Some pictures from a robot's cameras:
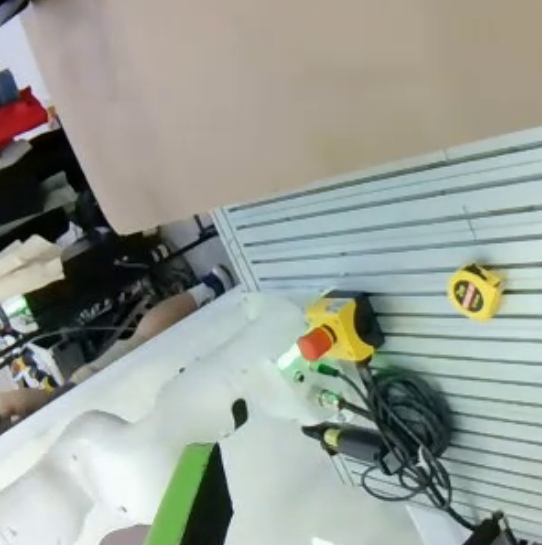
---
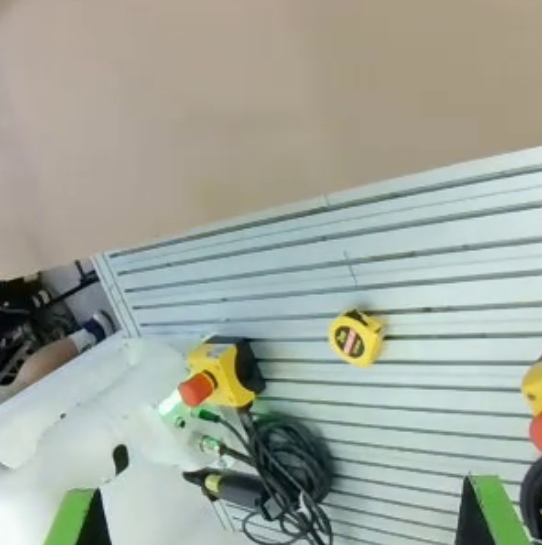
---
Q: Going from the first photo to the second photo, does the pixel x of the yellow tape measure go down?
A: Yes
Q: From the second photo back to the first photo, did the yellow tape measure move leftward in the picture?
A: No
